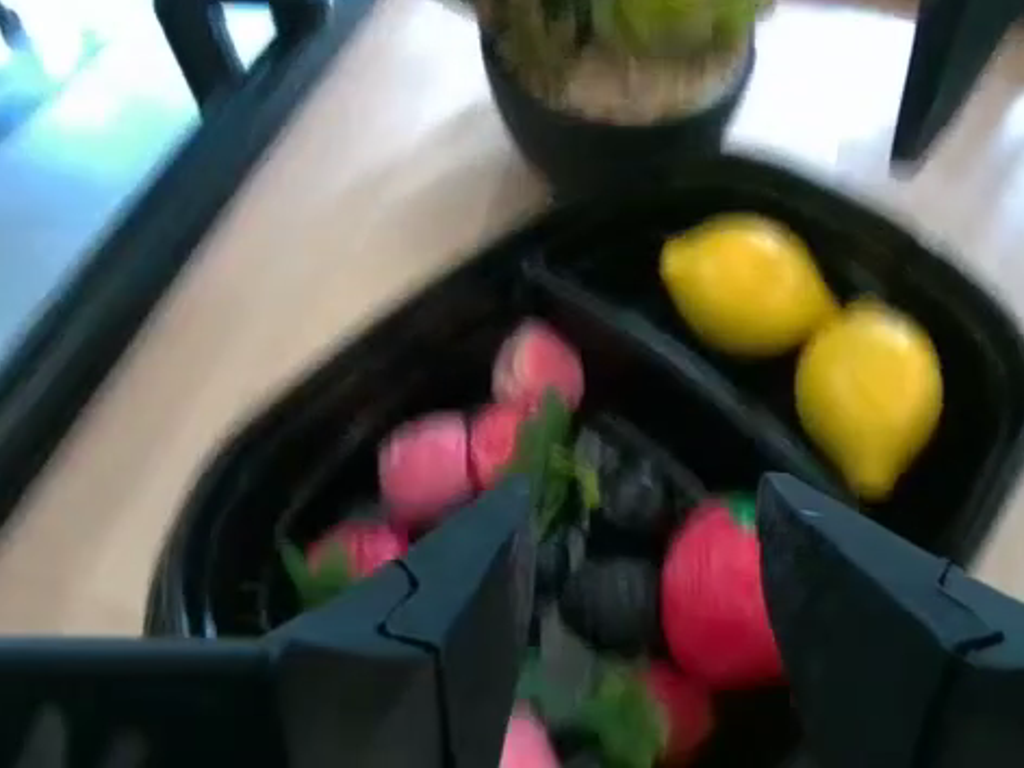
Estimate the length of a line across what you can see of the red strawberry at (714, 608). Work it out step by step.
Real size: about 4.6 cm
Edge pixels: (697, 509), (729, 688)
Apparent size = sqrt((729 - 697)^2 + (688 - 509)^2) = 182 px
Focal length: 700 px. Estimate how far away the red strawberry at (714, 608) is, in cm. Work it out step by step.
Distance from the camera = focal length * real size / apparent size = 700 * 4.6 / 182 = 17.7 cm
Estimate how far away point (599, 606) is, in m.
0.184
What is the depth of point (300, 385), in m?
0.186
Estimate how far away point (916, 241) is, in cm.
22.9
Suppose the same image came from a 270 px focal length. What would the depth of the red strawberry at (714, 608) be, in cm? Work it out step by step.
Distance from the camera = focal length * real size / apparent size = 270 * 4.6 / 182 = 6.8 cm
